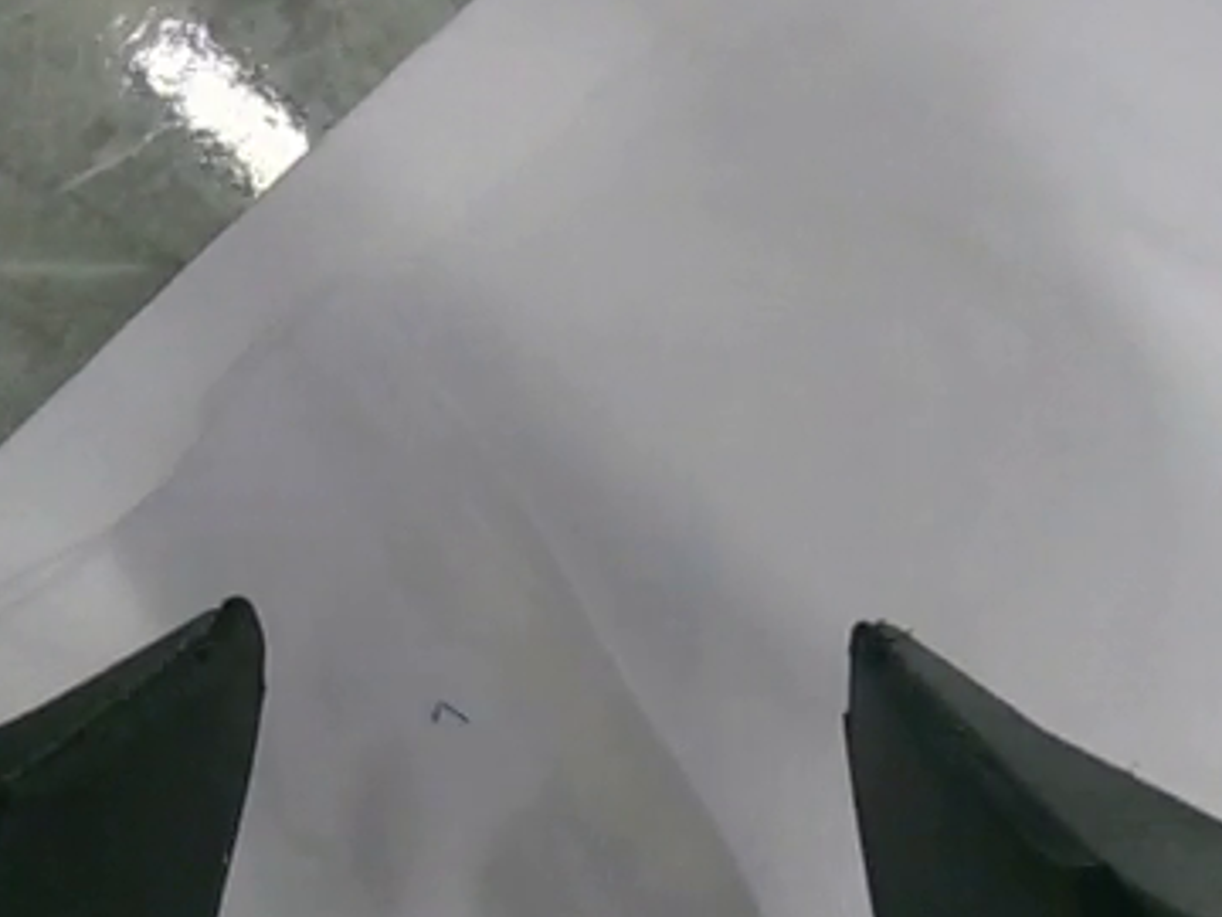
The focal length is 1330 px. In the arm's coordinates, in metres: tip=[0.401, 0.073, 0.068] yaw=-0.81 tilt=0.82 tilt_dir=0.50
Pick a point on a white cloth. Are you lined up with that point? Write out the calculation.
White cloth: pixel (1064, 202)
Spot straight below the gripper: (470, 571)
Gap right in the picture ≈ 0.098 m
Gap up in the picture ≈ 0.059 m
Picture right, in the arm's axes = (cos(yaw), sin(yaw)) = (cos(-0.81), sin(-0.81)) = (0.689, -0.724)
Picture up, in the arm's axes = (-sin(yaw), cos(yaw)) = (0.724, 0.689)
Move = gap right × picture right + gap up × picture up = 0.098 × (0.689, -0.724) + 0.059 × (0.724, 0.689) = (0.110, -0.030) m
Target = tip + move = (0.401, 0.073) + (0.110, -0.030) = (0.511, 0.043) m
Distance to move = √(0.110² + (-0.030)²) = 0.114 m
Lined up (within 0.02 m)? 0.114 ≥ 0.02, so no
